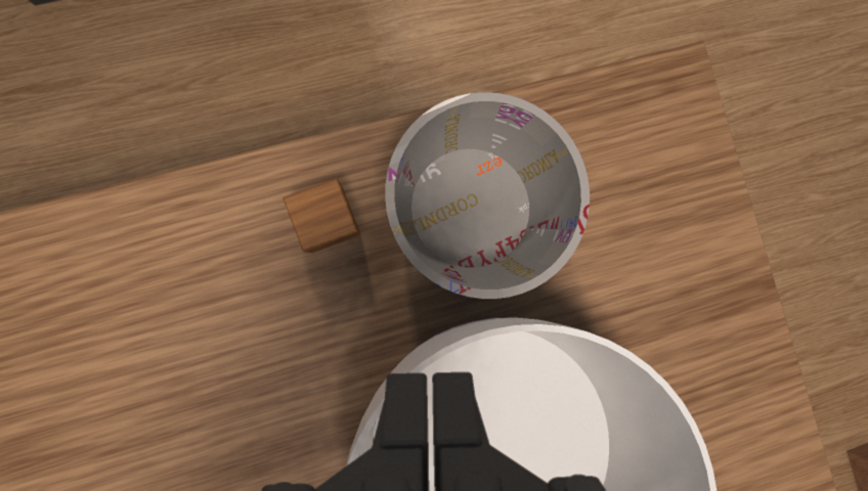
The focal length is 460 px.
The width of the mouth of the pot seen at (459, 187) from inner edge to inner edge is 9.4 cm.
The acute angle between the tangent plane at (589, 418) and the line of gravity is 90°.
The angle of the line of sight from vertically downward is 6°.
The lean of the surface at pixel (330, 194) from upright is 90°.
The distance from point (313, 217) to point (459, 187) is 8.8 cm.
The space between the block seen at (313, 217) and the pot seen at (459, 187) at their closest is 1.9 cm.
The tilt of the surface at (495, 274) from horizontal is 74°.
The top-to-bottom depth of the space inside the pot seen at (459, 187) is 5.1 cm.
